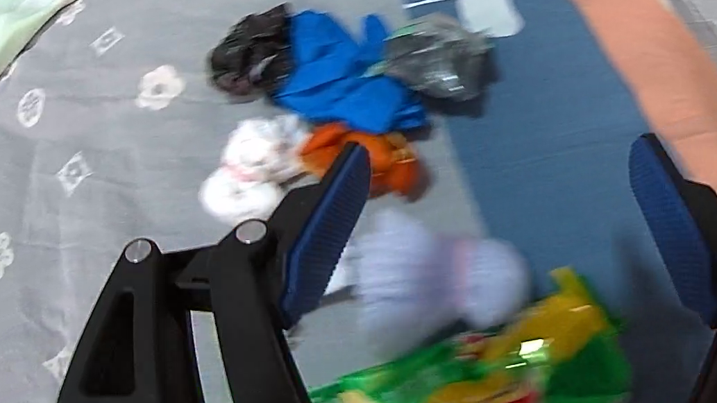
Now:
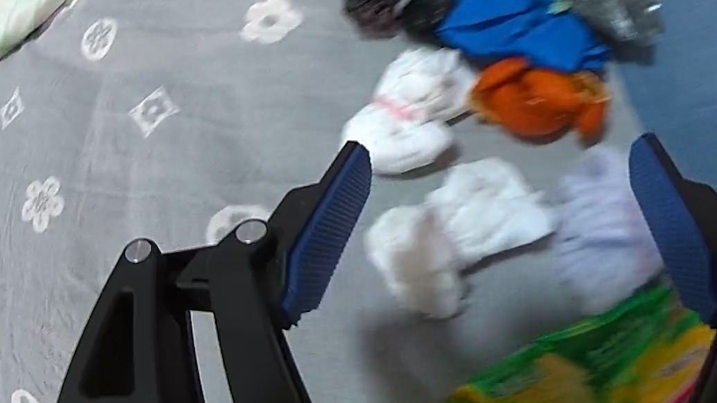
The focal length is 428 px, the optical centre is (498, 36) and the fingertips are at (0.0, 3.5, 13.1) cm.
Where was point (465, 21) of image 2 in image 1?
[298, 87]
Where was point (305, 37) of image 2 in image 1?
[185, 103]
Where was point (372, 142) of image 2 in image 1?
[219, 201]
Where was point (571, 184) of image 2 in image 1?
[361, 243]
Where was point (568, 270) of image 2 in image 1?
[363, 320]
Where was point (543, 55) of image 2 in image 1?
[357, 118]
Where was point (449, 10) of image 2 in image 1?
[290, 76]
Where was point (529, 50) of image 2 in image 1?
[344, 114]
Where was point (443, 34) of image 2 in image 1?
[283, 99]
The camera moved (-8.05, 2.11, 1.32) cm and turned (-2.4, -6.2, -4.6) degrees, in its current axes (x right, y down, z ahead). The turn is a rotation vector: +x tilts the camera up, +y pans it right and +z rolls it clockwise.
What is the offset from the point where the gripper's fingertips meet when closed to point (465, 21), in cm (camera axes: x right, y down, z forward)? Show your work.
Match in image 1: (298, 87)
Lens distortion: too large to triangulate
Estimated depth: about 24.6 cm
Right of the camera = (x - centre x) * depth / focal length = (465 - 498) * 24.6 / 428 = -1.9 cm
Down from the camera = (y - centre y) * depth / focal length = (21 - 36) * 24.6 / 428 = -0.9 cm
From the fingertips = (right, down, depth) - fingertips = (-1.9, -0.9, 24.6) - (0.0, 3.5, 13.1) = (-1.9, -4.4, 11.5) cm
If I closed now, would that point be between the fingertips? no
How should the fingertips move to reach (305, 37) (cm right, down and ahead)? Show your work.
Match in image 1: (185, 103)
Lens distortion: too large to triangulate
Estimated depth: about 27.2 cm
Right of the camera: about -13.3 cm
Down from the camera: about 0.1 cm
From the fingertips = (right, down, depth) - fingertips = (-13.3, 0.1, 27.2) - (0.0, 3.5, 13.1) = (-13.3, -3.4, 14.1) cm
If I closed now, would that point be between the fingertips? no
